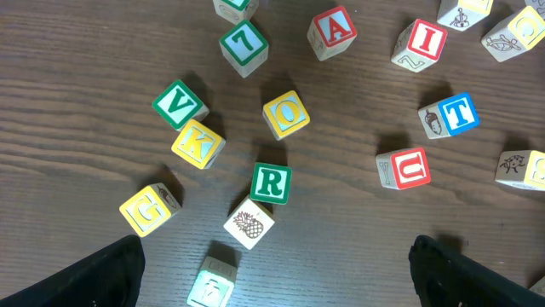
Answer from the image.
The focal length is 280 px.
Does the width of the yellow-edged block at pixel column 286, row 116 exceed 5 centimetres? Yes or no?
No.
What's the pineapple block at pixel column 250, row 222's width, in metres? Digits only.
0.030
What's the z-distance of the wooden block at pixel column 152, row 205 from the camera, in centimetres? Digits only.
21.4
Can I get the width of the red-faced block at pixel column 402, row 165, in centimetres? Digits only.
4.0
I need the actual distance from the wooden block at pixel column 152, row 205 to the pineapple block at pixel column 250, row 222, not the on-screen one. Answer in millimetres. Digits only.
78
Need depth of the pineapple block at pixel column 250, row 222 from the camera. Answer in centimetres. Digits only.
21.8
